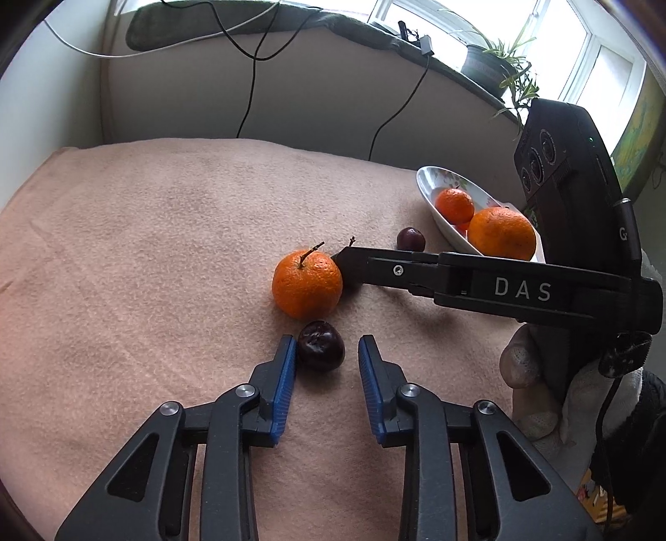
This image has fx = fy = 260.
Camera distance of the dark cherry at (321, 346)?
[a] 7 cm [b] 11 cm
[b] 11 cm
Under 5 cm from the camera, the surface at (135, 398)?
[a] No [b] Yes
[a] No
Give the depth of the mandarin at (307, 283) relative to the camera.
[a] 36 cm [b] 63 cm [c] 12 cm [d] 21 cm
[c] 12 cm
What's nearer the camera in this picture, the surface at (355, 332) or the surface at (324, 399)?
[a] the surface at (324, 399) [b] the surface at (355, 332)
[a] the surface at (324, 399)
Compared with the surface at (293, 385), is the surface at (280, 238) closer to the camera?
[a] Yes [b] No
[b] No
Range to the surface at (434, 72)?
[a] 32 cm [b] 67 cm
[a] 32 cm
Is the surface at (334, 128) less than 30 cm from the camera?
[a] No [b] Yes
[a] No
